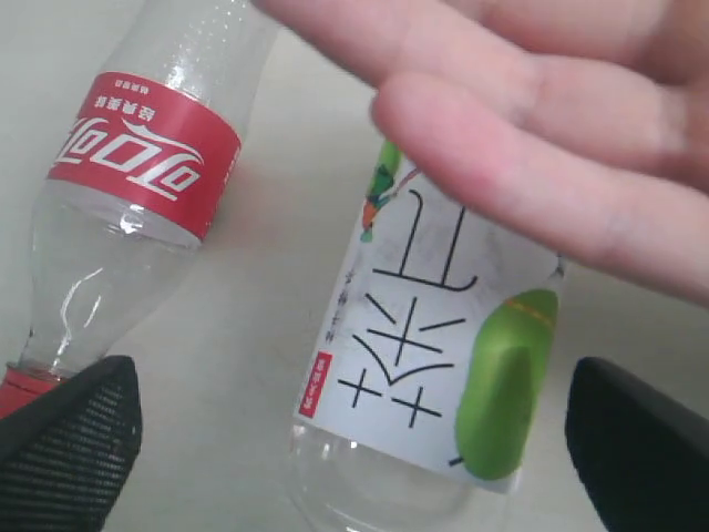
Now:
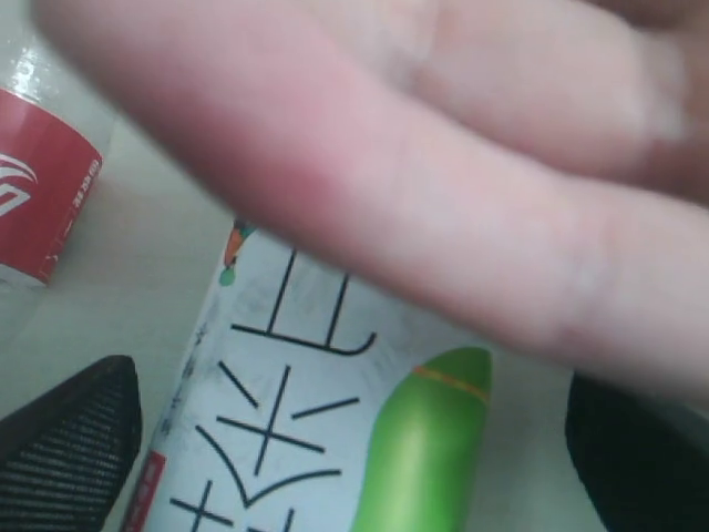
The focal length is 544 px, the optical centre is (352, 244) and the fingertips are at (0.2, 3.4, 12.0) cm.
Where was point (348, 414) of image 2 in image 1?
[458, 329]
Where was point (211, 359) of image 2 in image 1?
[360, 292]
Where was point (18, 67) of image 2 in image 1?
[169, 69]
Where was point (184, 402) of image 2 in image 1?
[342, 320]
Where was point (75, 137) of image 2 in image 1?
[227, 129]
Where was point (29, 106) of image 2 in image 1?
[196, 105]
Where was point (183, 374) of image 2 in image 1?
[338, 302]
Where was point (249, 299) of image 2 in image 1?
[385, 252]
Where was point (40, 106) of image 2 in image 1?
[201, 103]
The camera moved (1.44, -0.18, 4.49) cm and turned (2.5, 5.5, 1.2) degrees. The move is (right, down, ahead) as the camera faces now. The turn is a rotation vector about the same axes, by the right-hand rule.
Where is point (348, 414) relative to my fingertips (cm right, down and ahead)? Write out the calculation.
Match in image 1: (458, 329)
Lens distortion: small
Without the rotation = (458, 329) rotated by (-2.5, -5.5, -1.2) degrees = (407, 350)
Disparity in y = 350 - 414 = -64 px
Pixels from centre = 350 - 244 = 106 px
Depth = (focal length * move down - pixels from centre * move ahead) / disparity = (544 * (-0.18) - 106 * 4.49) / (-64) = (-97.92 - 475.94) / (-64) = -573.86 / (-64) = 9.0 cm
Right of the camera = (x - centre x) * depth / focal length = (348 - 352) * 9.0 / 544 = -0.1 cm
Down from the camera = (y - centre y) * depth / focal length = (414 - 244) * 9.0 / 544 = 2.8 cm
From the fingertips = (right, down, depth) - fingertips = (-0.1, 2.8, 9.0) - (0.2, 3.4, 12.0) = (-0.3, -0.6, -3.0) cm
Between the fingers? maybe
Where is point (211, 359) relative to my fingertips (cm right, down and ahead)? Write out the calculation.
Match in image 1: (360, 292)
Lens distortion: small
Without the rotation = (360, 292) rotated by (-2.5, -5.5, -1.2) degrees = (309, 317)
Disparity in x = 309 - 211 = 98 px
Pixels from centre = 309 - 352 = -43 px
Depth = (focal length * move right - pixels from centre * move ahead) / disparity = (544 * 1.44 - (-43) * 4.49) / 98 = (783.36 - (-193.07)) / 98 = 976.43 / 98 = 10.0 cm
Right of the camera = (x - centre x) * depth / focal length = (211 - 352) * 10.0 / 544 = -2.6 cm
Down from the camera = (y - centre y) * depth / focal length = (359 - 244) * 10.0 / 544 = 2.1 cm
From the fingertips = (right, down, depth) - fingertips = (-2.6, 2.1, 10.0) - (0.2, 3.4, 12.0) = (-2.8, -1.3, -2.0) cm
Between the fingers? no
